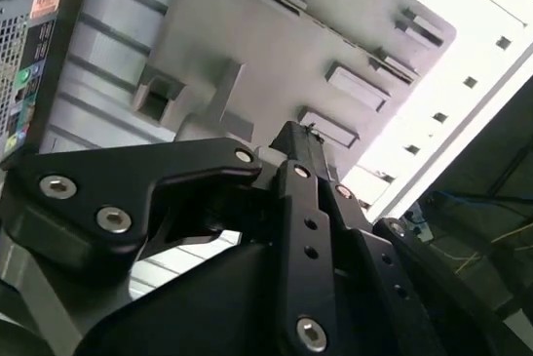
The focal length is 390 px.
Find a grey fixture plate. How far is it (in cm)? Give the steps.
Location: (221, 20)
Edges: (173, 3), (408, 96)
Span in pixels = √((408 − 173)² + (96 − 3)²) = 253 px
Physical span ≈ 21.7 cm
Distance from the camera = focal length × physical span / span in pixels = 390 × 21.7 / 253 = 33.5 cm
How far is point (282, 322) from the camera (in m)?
0.063
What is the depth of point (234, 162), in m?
0.107
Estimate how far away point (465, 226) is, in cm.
143.0
